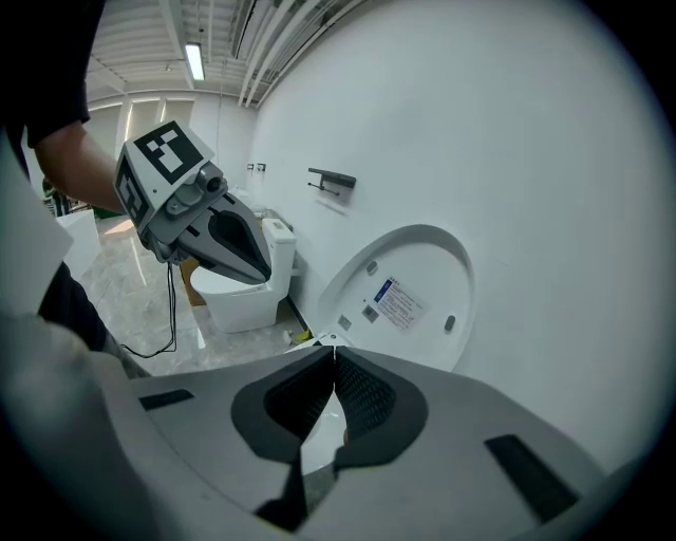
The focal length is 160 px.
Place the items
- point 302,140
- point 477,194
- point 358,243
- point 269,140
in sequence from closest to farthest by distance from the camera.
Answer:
1. point 477,194
2. point 358,243
3. point 302,140
4. point 269,140

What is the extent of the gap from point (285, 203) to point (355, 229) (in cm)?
89.4

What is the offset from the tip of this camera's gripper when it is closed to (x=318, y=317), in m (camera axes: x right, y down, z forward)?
(-0.056, 0.136, 0.481)

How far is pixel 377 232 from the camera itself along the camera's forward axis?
596 millimetres

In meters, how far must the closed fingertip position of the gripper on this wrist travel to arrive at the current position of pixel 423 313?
0.37

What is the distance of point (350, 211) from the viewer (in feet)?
2.31

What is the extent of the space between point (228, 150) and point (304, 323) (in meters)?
4.23

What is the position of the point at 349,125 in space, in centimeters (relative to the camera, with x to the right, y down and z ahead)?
(7.0, -70.9, 64.2)

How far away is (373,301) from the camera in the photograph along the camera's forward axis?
485mm

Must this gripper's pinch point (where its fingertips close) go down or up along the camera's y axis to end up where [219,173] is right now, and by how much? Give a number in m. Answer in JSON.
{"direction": "up", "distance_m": 0.153}

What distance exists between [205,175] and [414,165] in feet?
1.85

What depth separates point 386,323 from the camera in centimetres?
45.3

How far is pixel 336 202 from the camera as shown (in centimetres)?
77.5

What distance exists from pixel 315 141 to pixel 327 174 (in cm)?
47.2

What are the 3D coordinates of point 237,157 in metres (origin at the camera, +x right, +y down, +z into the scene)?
(-2.324, -2.602, 3.014)

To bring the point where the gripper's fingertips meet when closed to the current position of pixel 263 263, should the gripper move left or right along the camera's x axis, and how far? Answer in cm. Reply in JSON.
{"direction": "left", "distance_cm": 7.7}

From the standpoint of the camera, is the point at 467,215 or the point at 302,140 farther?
the point at 302,140

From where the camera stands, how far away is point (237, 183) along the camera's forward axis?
329.9cm

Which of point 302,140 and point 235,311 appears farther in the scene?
point 302,140

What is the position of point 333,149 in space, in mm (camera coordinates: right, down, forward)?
(-10, -640, 755)

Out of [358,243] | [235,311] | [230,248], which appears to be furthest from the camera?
[235,311]

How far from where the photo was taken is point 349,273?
0.52 metres

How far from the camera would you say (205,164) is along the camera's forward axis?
12.4 cm

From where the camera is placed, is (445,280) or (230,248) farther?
(445,280)

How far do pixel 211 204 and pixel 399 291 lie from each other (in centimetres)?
45.2

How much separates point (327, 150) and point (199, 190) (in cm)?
88.9

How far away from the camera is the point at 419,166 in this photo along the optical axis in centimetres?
43.2
